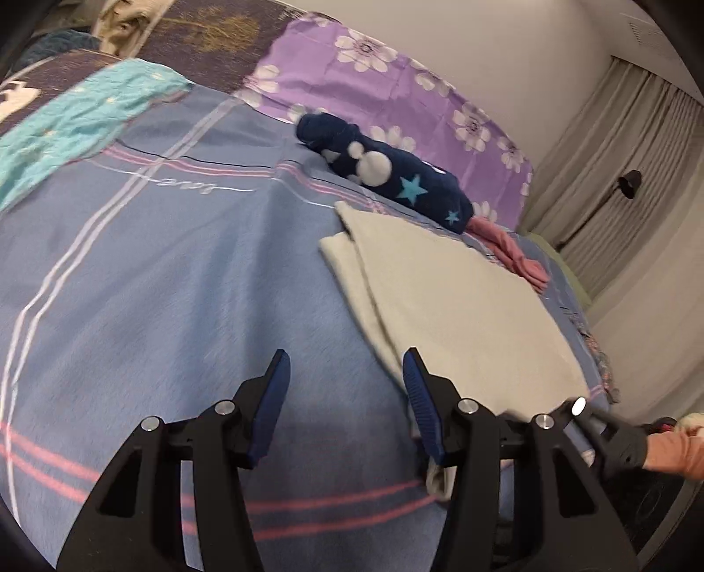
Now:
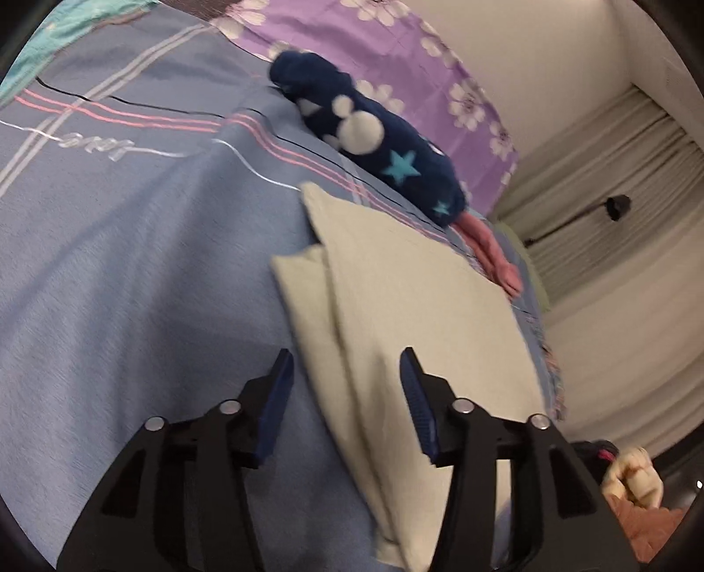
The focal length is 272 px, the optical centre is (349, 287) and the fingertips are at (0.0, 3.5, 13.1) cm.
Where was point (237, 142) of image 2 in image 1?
[287, 180]
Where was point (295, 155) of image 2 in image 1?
[328, 188]
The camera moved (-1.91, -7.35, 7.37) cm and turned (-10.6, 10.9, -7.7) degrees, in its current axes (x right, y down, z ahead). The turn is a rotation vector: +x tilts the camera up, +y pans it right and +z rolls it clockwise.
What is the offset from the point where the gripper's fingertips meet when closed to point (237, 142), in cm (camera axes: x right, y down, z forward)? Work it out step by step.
In image 1: (287, 180)
Lens distortion: too large to triangulate
Estimated depth ≈ 15.5 cm
Right of the camera ≈ -7.6 cm
Down from the camera ≈ -9.8 cm
From the fingertips = (right, down, depth) - fingertips = (-7.6, -9.8, 15.5) - (0.0, 3.5, 13.1) = (-7.6, -13.3, 2.4) cm
Would closing now pinch that exact spot? no
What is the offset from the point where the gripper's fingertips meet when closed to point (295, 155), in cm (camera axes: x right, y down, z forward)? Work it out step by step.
In image 1: (328, 188)
Lens distortion: too large to triangulate
Estimated depth ≈ 21.4 cm
Right of the camera ≈ -4.7 cm
Down from the camera ≈ -11.4 cm
From the fingertips = (right, down, depth) - fingertips = (-4.7, -11.4, 21.4) - (0.0, 3.5, 13.1) = (-4.7, -14.9, 8.3) cm
Would closing now pinch that exact spot? no
